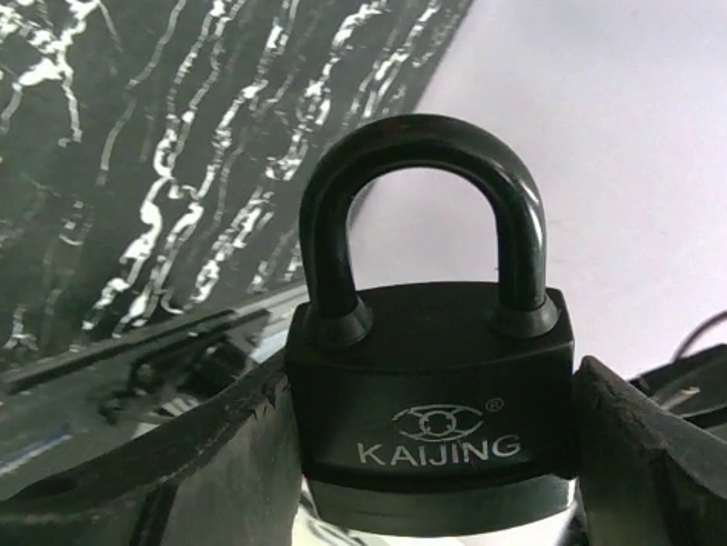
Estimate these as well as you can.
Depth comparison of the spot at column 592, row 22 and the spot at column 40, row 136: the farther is the spot at column 592, row 22.
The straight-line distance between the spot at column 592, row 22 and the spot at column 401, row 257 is 14 in.
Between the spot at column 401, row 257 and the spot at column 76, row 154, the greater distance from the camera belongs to the spot at column 401, row 257.
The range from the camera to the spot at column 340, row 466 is 5 in.
